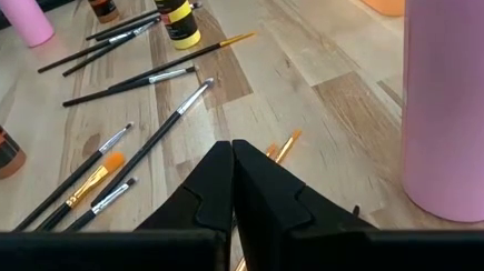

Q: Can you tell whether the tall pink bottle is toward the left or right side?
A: right
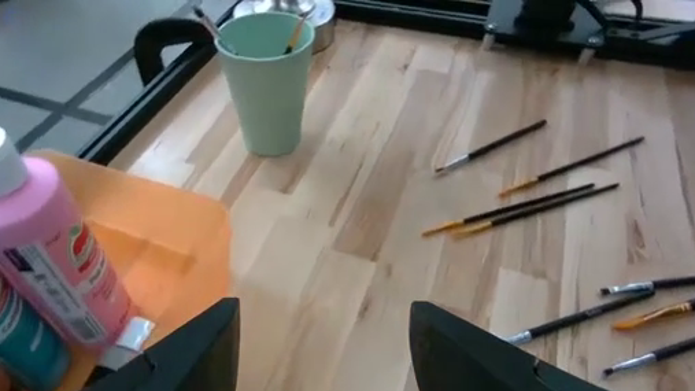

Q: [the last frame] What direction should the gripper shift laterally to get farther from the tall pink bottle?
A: right
